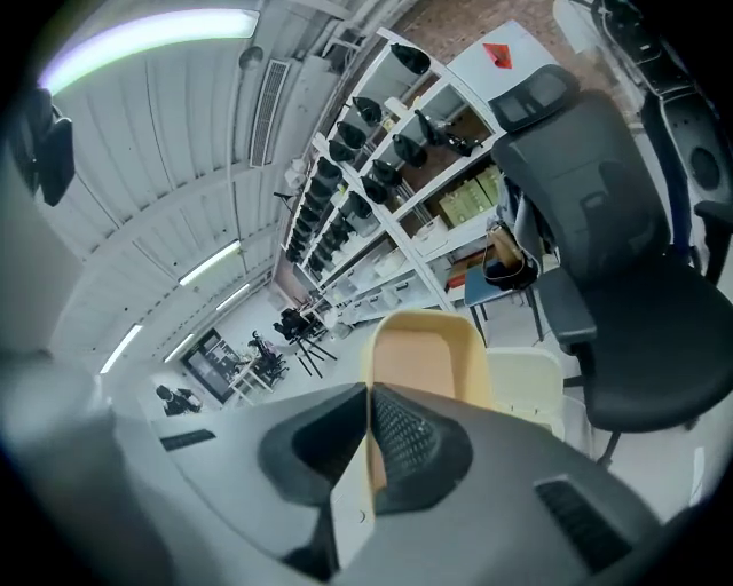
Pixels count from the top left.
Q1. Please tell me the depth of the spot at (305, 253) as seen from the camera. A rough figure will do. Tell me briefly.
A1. Looks like 2.6 m.

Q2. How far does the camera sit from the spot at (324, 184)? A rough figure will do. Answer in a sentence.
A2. The camera is 1.4 m from the spot at (324, 184).

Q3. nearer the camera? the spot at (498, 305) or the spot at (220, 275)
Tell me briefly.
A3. the spot at (498, 305)

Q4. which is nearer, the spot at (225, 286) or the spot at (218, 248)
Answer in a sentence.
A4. The spot at (218, 248) is closer.

